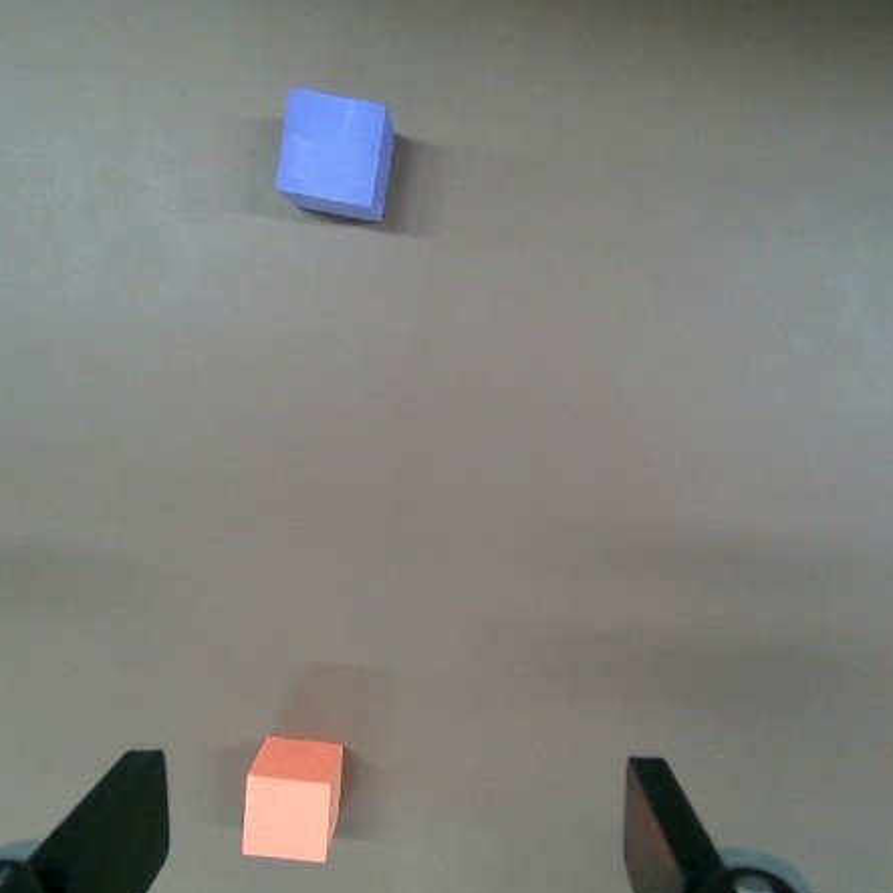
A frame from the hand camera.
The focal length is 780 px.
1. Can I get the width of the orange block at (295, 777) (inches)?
Best guess: 2.5in.
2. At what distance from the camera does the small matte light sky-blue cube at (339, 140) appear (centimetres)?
About 46.9cm.
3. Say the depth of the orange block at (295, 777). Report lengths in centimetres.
55.6cm from the camera.
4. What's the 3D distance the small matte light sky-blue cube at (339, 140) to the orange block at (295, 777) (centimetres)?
42.8cm or so.
